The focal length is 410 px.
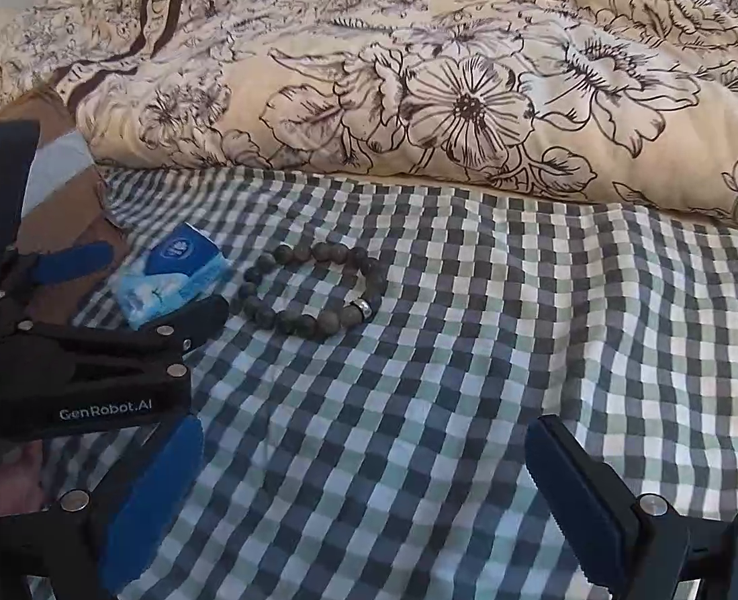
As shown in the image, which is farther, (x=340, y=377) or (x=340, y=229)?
(x=340, y=229)

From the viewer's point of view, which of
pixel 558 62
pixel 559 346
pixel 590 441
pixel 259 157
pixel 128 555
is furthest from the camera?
pixel 259 157

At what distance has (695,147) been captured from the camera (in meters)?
0.188

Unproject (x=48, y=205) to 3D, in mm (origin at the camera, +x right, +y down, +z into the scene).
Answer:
(-211, -62, 208)

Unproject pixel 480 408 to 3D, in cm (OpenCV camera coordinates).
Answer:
(4.8, 4.7, 17.1)

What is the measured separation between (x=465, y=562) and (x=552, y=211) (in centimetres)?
20.3

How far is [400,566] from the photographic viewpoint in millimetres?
130

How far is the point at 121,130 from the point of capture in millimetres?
349

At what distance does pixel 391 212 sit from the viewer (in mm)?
266

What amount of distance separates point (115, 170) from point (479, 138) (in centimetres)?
37.8

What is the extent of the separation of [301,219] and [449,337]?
0.437ft

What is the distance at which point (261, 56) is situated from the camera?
316mm

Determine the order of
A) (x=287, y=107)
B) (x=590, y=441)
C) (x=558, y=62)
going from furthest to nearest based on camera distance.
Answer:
1. (x=287, y=107)
2. (x=558, y=62)
3. (x=590, y=441)

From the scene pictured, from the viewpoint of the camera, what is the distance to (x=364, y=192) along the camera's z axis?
284 mm

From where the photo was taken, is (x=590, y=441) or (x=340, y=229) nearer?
(x=590, y=441)

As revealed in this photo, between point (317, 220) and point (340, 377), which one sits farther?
point (317, 220)

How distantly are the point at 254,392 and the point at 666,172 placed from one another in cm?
27.4

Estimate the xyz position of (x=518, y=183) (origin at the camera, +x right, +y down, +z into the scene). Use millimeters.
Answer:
(99, -77, 255)

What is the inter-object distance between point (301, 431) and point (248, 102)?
0.848 feet

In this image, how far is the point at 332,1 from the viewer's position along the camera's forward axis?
14.88 inches

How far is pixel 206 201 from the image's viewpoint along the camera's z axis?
12.36 inches

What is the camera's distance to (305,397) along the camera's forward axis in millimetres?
187

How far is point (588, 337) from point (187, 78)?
1.361 ft
